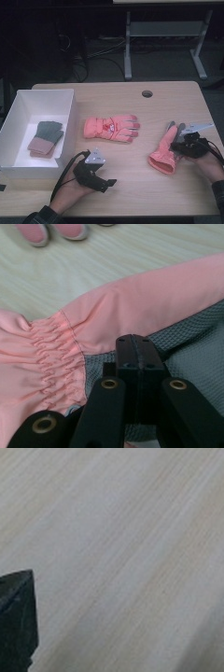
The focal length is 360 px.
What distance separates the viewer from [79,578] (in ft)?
0.435

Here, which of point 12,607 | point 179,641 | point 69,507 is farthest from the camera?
point 69,507

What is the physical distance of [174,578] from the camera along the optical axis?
5.28 inches

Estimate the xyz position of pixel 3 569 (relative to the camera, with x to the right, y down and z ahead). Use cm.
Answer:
(-3.9, 0.4, 13.3)

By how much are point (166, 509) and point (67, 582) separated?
51 mm

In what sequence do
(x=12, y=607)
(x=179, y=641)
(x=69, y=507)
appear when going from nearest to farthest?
(x=12, y=607) < (x=179, y=641) < (x=69, y=507)

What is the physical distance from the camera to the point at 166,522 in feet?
0.476

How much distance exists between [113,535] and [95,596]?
0.027m

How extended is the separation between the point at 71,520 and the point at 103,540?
16mm

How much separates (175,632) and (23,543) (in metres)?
0.066

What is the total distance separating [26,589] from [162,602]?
57 mm

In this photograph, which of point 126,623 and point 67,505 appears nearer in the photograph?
point 126,623

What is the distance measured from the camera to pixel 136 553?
0.138 m

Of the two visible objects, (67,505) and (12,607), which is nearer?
(12,607)

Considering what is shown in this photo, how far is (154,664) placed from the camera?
0.390 ft

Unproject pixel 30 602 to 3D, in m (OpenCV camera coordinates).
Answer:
(-0.020, 0.011, 0.090)

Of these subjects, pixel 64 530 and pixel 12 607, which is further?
pixel 64 530

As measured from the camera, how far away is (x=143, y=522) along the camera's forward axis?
145 millimetres

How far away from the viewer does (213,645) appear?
123 mm

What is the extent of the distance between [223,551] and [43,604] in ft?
0.238

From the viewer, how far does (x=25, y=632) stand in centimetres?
8.7

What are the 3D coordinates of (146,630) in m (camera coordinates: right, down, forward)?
(0.012, 0.025, 0.124)

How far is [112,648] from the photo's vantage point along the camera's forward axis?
121 mm
